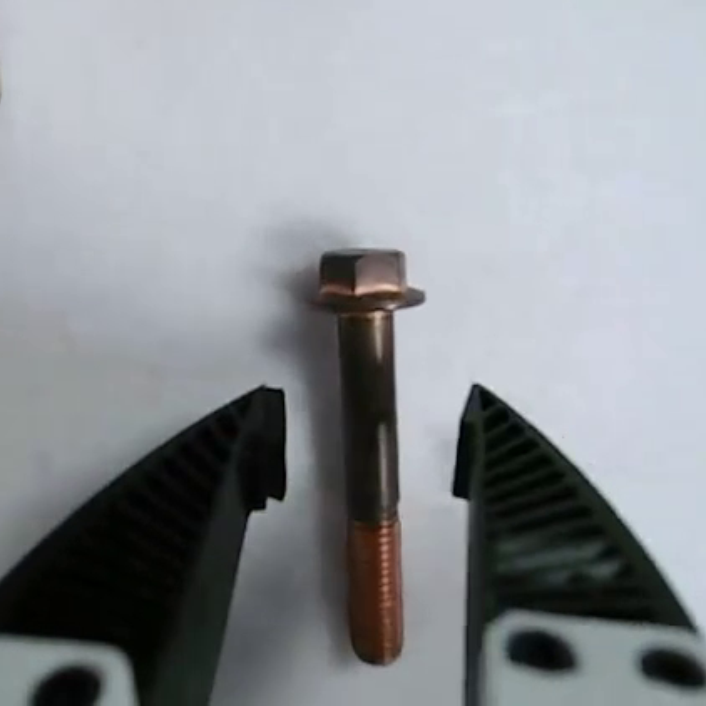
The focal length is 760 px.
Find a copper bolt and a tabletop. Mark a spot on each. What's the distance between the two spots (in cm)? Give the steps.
Copper bolt: pixel (367, 455), depth ≈ 11.5 cm
Tabletop: pixel (623, 104), depth ≈ 12.9 cm
Offset across the image ≈ 7.2 cm
Depth offset = 12.9 - 11.5 = 1.4 cm
Distance = √(offset across the image² + depth offset²) = √(7.2² + 1.4²) = 7.3 cm
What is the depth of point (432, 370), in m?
0.12
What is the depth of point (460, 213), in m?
0.12
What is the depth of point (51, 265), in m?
0.11
